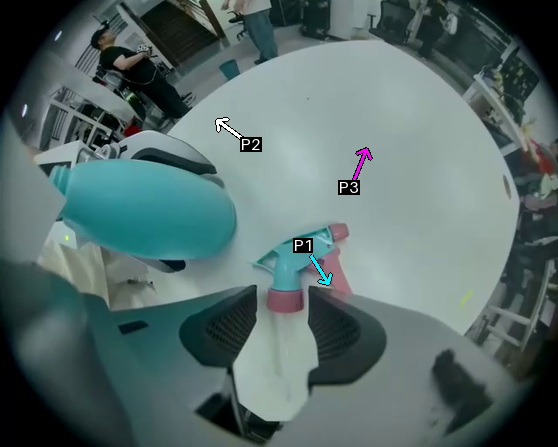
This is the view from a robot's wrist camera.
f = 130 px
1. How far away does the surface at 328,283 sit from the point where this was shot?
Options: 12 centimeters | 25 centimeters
12 centimeters
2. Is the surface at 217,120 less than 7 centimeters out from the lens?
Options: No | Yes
No
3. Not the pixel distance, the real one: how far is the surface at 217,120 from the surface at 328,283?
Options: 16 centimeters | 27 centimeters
27 centimeters
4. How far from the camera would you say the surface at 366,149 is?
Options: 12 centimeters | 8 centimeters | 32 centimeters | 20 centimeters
12 centimeters
